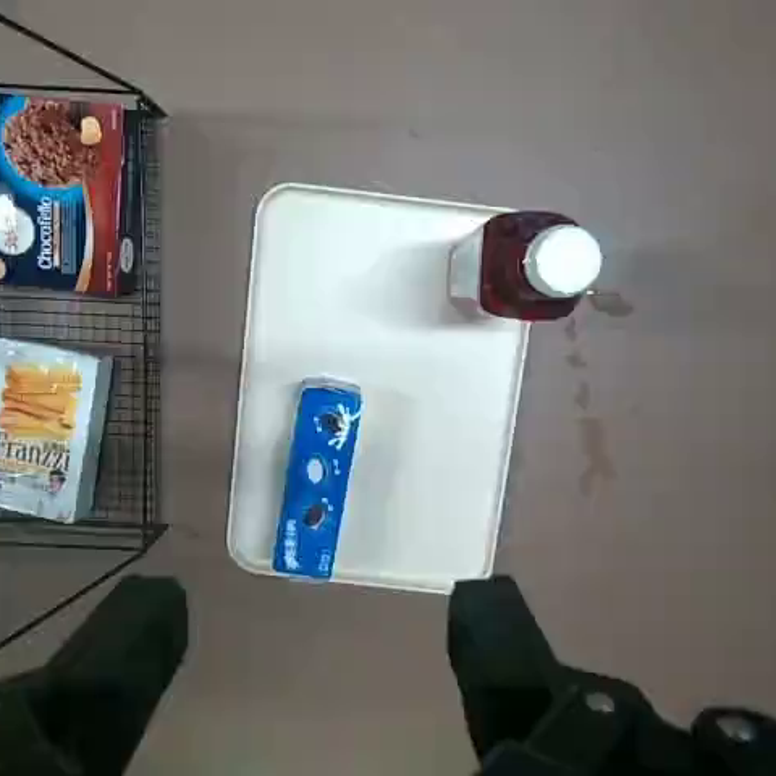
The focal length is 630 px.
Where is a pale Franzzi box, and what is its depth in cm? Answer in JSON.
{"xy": [50, 392], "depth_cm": 56.0}
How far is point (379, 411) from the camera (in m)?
0.610
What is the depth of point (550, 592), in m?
0.639
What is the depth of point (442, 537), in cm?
62.9
